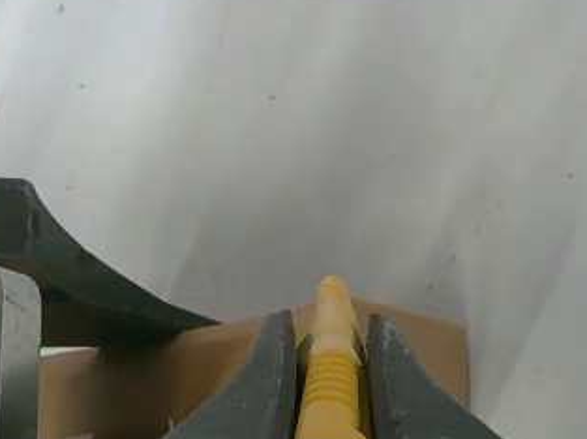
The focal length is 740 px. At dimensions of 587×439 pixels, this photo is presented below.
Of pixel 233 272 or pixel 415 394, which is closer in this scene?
pixel 415 394

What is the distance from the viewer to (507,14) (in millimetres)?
322

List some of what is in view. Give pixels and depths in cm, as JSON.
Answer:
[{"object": "yellow utility knife", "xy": [329, 385], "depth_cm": 10.6}]

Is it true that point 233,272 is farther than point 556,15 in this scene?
Yes

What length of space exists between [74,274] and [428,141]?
0.173 meters

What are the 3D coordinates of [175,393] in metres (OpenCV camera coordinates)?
(-0.038, 0.056, 0.236)

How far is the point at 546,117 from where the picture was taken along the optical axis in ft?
0.971

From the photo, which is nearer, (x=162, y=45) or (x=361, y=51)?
(x=361, y=51)

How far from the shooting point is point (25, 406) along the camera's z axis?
12.4 cm

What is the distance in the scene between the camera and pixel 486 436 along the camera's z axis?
83mm

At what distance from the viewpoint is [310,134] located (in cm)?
36.8

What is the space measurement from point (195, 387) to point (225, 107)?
0.692 feet

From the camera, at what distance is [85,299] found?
8.49 inches

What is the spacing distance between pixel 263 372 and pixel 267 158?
27.7cm

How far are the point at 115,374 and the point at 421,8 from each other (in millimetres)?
220

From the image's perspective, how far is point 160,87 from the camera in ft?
1.472

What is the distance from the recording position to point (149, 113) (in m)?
0.447

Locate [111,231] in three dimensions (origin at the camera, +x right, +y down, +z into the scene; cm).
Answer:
(-10.5, 0.7, 43.3)
